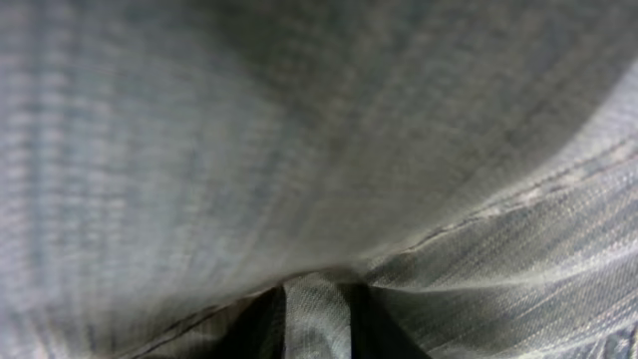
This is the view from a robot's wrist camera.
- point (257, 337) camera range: 6 cm
